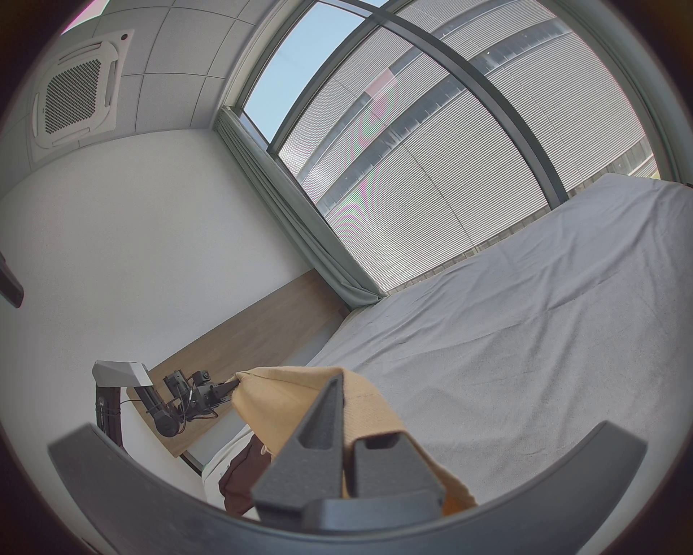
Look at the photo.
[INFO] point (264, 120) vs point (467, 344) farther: point (264, 120)
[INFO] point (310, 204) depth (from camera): 140 cm
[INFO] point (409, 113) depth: 89 cm
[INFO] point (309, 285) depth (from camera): 142 cm
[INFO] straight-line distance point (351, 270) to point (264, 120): 176 cm
